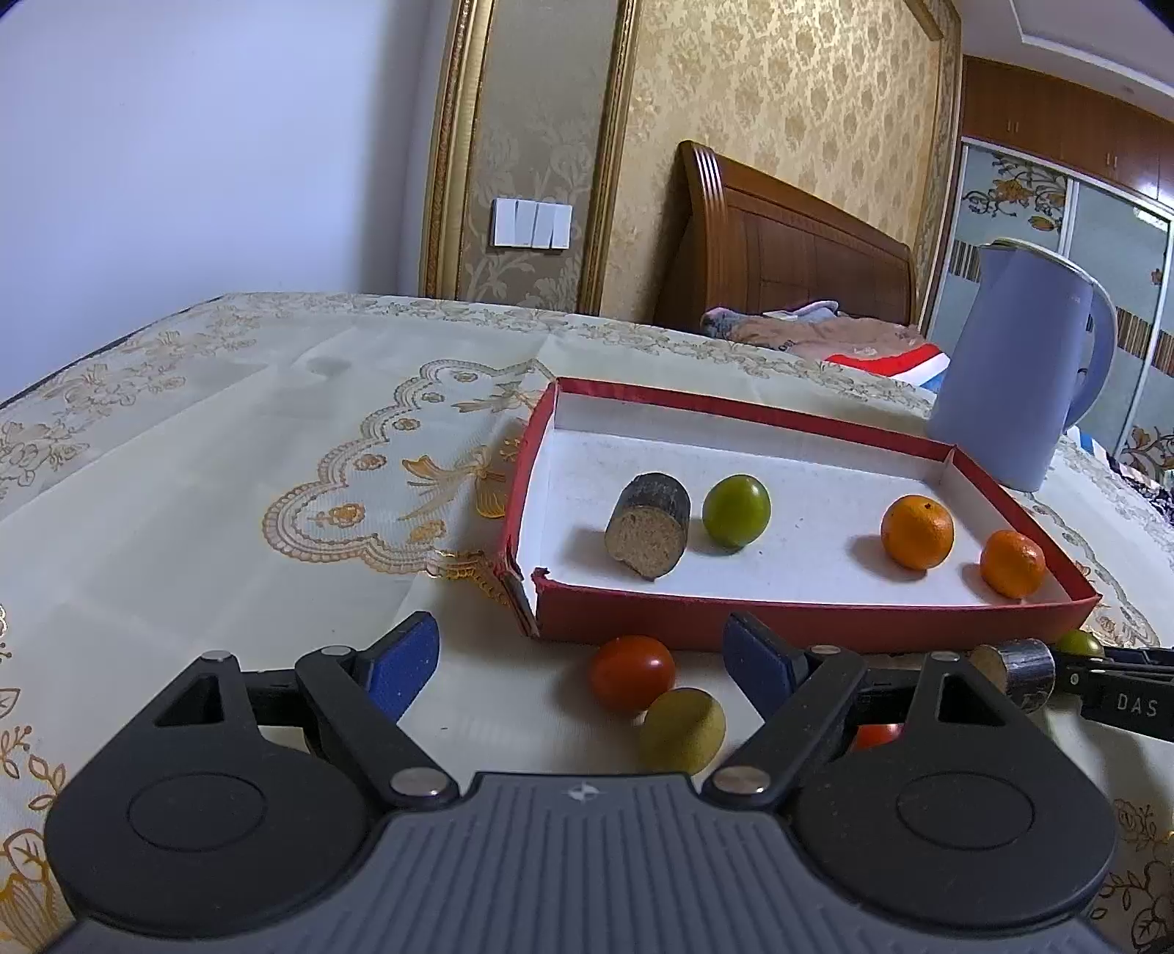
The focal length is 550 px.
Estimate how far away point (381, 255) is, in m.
0.869
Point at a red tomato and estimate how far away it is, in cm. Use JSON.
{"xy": [633, 671], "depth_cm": 16.4}
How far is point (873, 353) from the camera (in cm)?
131.9
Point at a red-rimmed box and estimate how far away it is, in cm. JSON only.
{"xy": [817, 577], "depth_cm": 24.9}
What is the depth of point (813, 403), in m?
0.495
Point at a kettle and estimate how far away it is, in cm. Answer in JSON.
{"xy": [1012, 392], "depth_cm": 39.1}
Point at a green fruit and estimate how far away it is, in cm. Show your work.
Position in the image: (735, 514)
Endpoints: (708, 532), (765, 489)
Size in pixels = √((765 - 708)² + (532 - 489)²) = 71 px
Real size ≈ 3.5 cm
Depth = focal length × real size / size in pixels = 550 × 3.5 / 71 = 27.1 cm
